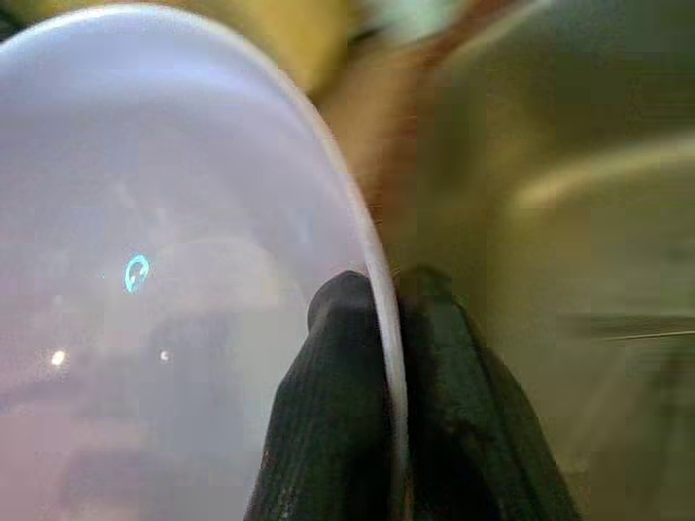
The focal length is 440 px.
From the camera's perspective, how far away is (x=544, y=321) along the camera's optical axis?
0.275 m

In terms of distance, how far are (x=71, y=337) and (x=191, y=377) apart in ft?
0.136

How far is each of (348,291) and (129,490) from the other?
0.309 ft

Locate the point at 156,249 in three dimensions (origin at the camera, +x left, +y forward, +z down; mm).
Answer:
(55, 127, -1)

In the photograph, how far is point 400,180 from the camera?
0.217 metres

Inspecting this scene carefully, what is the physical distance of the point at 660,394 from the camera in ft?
0.735

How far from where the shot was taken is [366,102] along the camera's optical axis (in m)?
0.278

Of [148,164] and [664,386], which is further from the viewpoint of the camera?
[664,386]

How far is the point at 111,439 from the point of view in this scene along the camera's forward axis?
0.124m

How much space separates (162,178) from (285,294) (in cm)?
4.8

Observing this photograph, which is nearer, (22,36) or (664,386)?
(22,36)

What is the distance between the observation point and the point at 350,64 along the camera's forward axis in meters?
0.308

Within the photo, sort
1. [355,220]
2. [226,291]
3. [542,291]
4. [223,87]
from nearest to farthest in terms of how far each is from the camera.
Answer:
[355,220] → [223,87] → [226,291] → [542,291]

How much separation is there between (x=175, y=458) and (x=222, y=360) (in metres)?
0.029

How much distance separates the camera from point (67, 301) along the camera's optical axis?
130mm

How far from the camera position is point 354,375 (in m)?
0.061

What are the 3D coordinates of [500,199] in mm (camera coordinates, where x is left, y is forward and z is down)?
(-103, 294, -37)

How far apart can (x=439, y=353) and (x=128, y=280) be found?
10.3 cm

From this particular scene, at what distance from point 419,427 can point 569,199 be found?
0.299 metres

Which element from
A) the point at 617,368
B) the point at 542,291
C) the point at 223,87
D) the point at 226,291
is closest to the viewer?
the point at 223,87

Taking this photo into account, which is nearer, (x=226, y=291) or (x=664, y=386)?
(x=226, y=291)

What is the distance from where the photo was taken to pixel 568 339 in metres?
0.264

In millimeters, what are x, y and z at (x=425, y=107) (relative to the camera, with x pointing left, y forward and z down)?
(-44, 248, -83)
